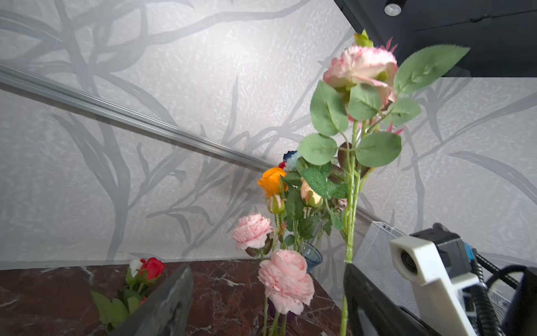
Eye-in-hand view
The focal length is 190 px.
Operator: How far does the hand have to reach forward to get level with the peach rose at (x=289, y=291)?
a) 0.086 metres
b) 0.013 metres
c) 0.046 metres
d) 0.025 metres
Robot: a)
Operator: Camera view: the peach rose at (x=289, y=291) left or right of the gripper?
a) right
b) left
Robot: a)
